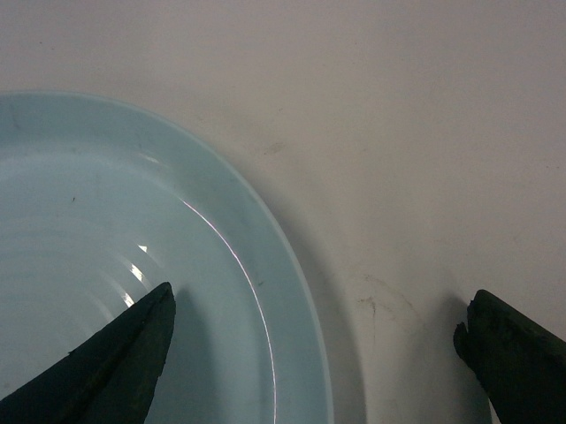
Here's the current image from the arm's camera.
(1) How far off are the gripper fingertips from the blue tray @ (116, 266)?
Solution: Around 6.1 centimeters
